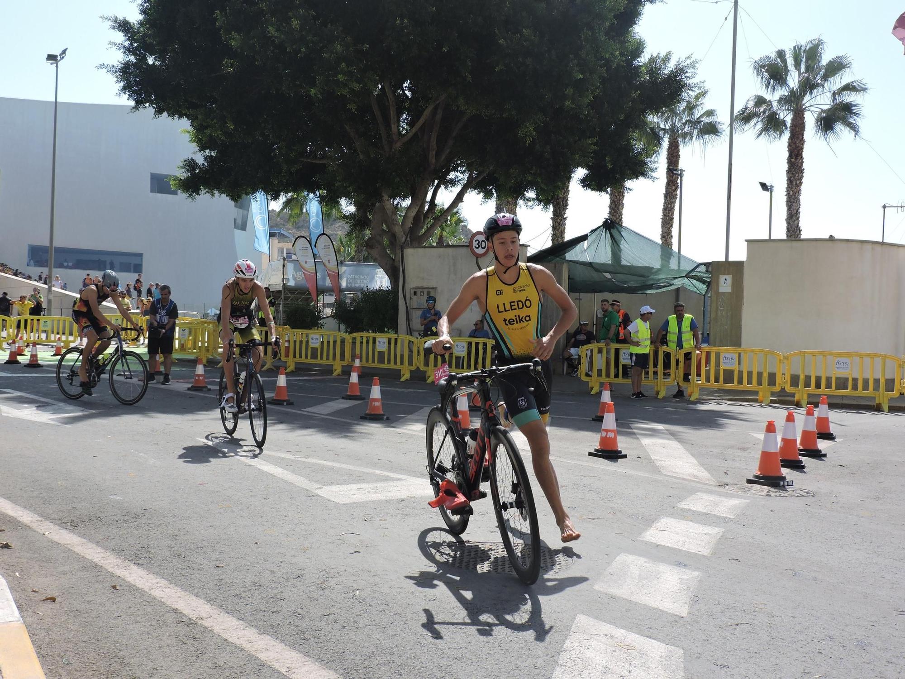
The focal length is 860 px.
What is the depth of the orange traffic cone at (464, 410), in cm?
713.3
